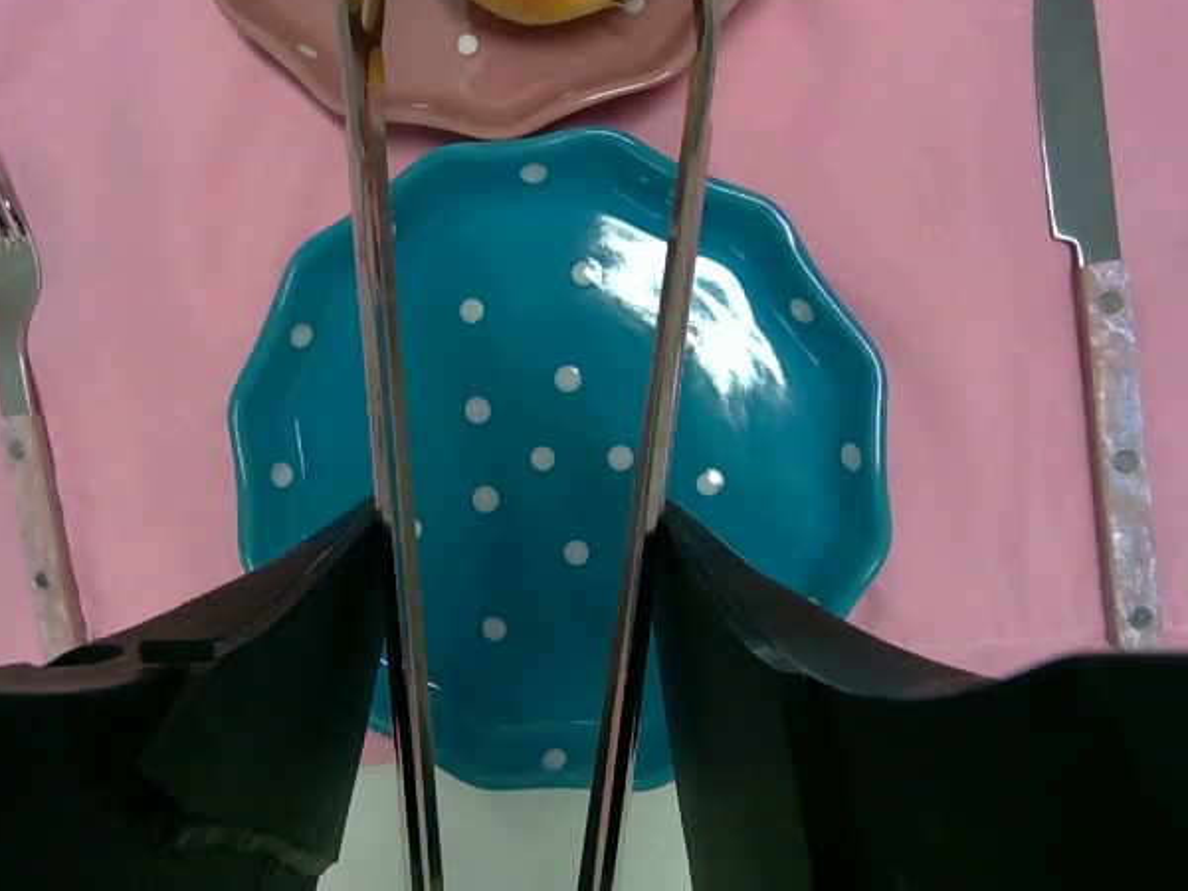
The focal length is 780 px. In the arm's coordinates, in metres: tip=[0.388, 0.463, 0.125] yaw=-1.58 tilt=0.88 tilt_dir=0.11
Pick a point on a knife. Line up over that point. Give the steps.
Knife: pixel (1066, 40)
Going straight down, the gripper lands at: (575, 476)
Gap right in the image ≈ 0.140 m
Gap up in the image ≈ 0.128 m
Image right, in the arm's axes = (cos(yaw), sin(yaw)) = (cos(-1.58), sin(-1.58)) = (-0.009, -1.000)
Image up, in the arm's axes = (-sin(yaw), cos(yaw)) = (1.000, -0.009)
Move = gap right × image right + gap up × image up = 0.140 × (-0.009, -1.000) + 0.128 × (1.000, -0.009) = (0.127, -0.141) m
New position = tip + move = (0.388, 0.463) + (0.127, -0.141) = (0.515, 0.322) m
Length of the move = √(0.127² + (-0.141)²) = 0.190 m
Lined up before the move (within 0.02 m)? 0.190 ≥ 0.02, so no
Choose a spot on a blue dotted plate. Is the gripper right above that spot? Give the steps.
Blue dotted plate: pixel (529, 238)
Going straight down, the gripper lands at: (575, 476)
Gap right in the image ≈ -0.015 m
Gap up in the image ≈ 0.073 m
Image right, in the arm's axes = (cos(yaw), sin(yaw)) = (cos(-1.58), sin(-1.58)) = (-0.009, -1.000)
Image up, in the arm's axes = (-sin(yaw), cos(yaw)) = (1.000, -0.009)
Move = gap right × image right + gap up × image up = -0.015 × (-0.009, -1.000) + 0.073 × (1.000, -0.009) = (0.073, 0.014) m
New position = tip + move = (0.388, 0.463) + (0.073, 0.014) = (0.461, 0.477) m
Length of the move = √(0.073² + 0.014²) = 0.074 m
Lined up (within 0.02 m)? 0.074 ≥ 0.02, so no
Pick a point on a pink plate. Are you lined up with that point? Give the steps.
Pink plate: pixel (472, 74)
Going straight down, the gripper lands at: (575, 476)
Gap right in the image ≈ -0.032 m
Gap up in the image ≈ 0.123 m
Image right, in the arm's axes = (cos(yaw), sin(yaw)) = (cos(-1.58), sin(-1.58)) = (-0.009, -1.000)
Image up, in the arm's axes = (-sin(yaw), cos(yaw)) = (1.000, -0.009)
Move = gap right × image right + gap up × image up = -0.032 × (-0.009, -1.000) + 0.123 × (1.000, -0.009) = (0.123, 0.031) m
New position = tip + move = (0.388, 0.463) + (0.123, 0.031) = (0.511, 0.494) m
Length of the move = √(0.123² + 0.031²) = 0.127 m
Lined up (within 0.02 m)? 0.127 ≥ 0.02, so no
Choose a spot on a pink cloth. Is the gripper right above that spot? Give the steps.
Pink cloth: pixel (173, 169)
Going straight down, the gripper lands at: (575, 476)
Gap right in the image ≈ -0.135 m
Gap up in the image ≈ 0.100 m
Image right, in the arm's axes = (cos(yaw), sin(yaw)) = (cos(-1.58), sin(-1.58)) = (-0.009, -1.000)
Image up, in the arm's axes = (-sin(yaw), cos(yaw)) = (1.000, -0.009)
Move = gap right × image right + gap up × image up = -0.135 × (-0.009, -1.000) + 0.100 × (1.000, -0.009) = (0.101, 0.134) m
New position = tip + move = (0.388, 0.463) + (0.101, 0.134) = (0.489, 0.597) m
Length of the move = √(0.101² + 0.134²) = 0.168 m
Lined up (within 0.02 m)? 0.168 ≥ 0.02, so no
